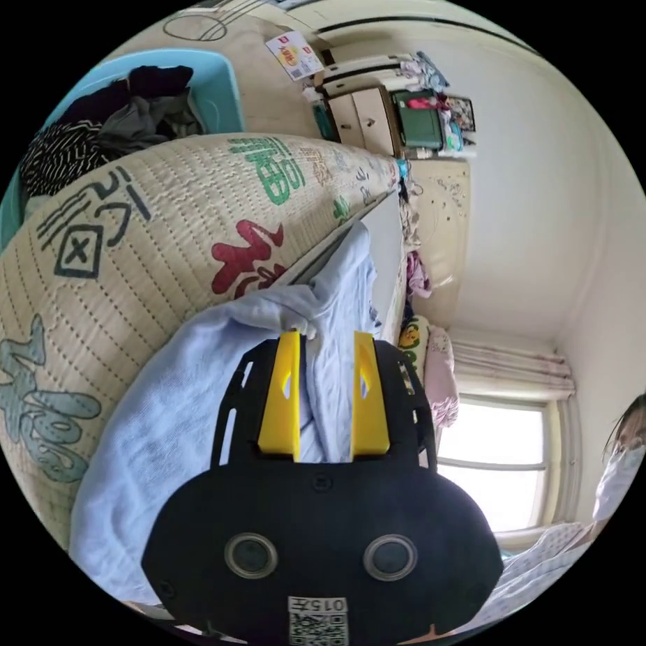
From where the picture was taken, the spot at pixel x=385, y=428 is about 2.6 inches away.
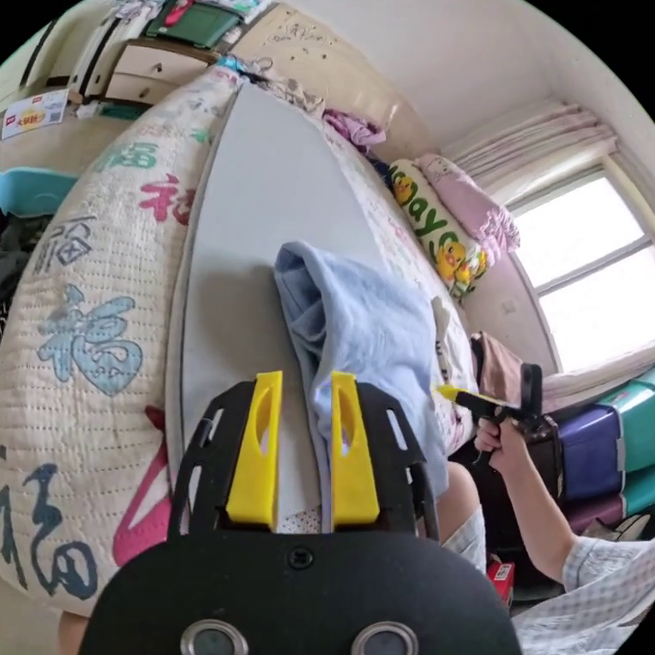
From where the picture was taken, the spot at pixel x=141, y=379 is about 5.6 inches away.
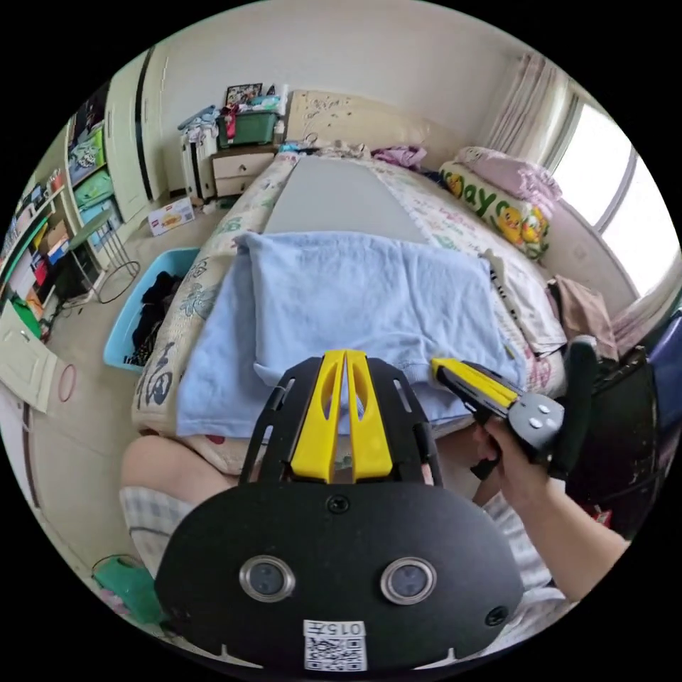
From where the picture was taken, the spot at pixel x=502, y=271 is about 19.7 inches away.
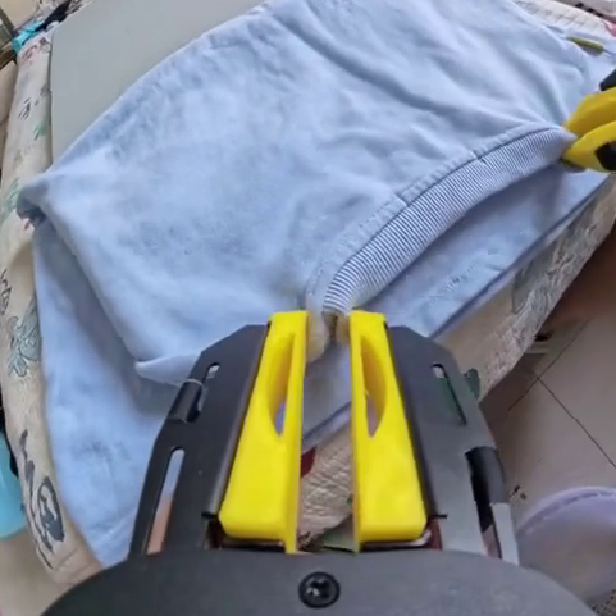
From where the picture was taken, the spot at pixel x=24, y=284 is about 12.4 inches away.
